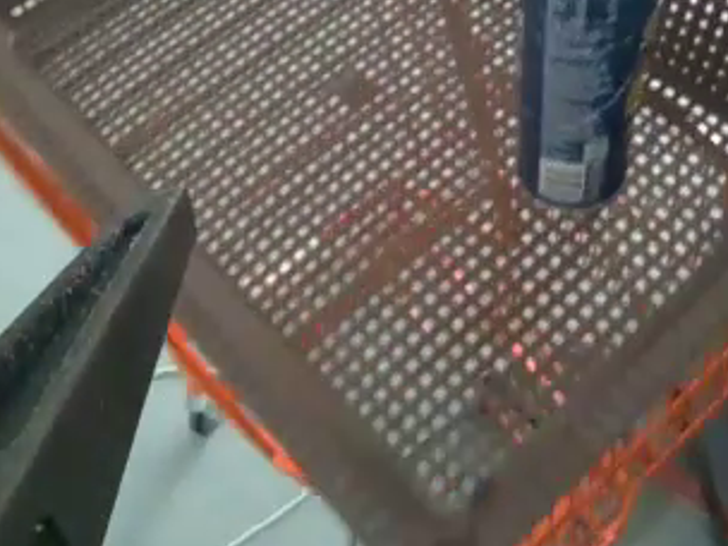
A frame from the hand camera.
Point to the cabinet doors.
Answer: Not in the image.
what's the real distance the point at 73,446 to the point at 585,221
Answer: 37.2 cm.
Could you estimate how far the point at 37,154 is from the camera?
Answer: 38.5 cm.
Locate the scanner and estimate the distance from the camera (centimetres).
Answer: Not in frame.
